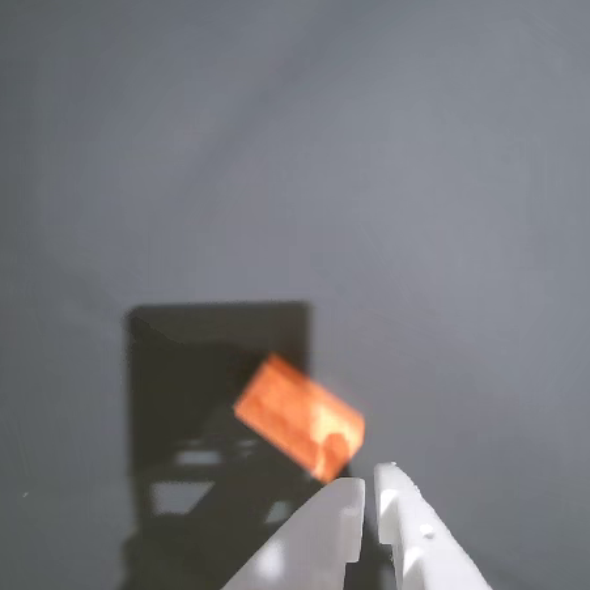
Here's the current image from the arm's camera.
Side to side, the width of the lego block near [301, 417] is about 2 centimeters.
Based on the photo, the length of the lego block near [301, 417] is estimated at 4 centimeters.
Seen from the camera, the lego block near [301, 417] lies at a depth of 13 centimeters.
